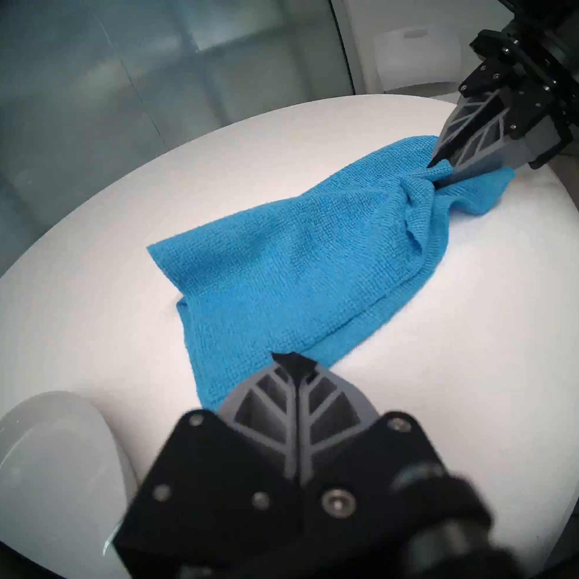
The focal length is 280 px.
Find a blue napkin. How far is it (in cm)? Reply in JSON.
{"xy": [304, 274], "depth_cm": 16.5}
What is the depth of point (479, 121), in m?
0.16
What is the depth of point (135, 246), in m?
0.30
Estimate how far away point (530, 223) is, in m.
0.14
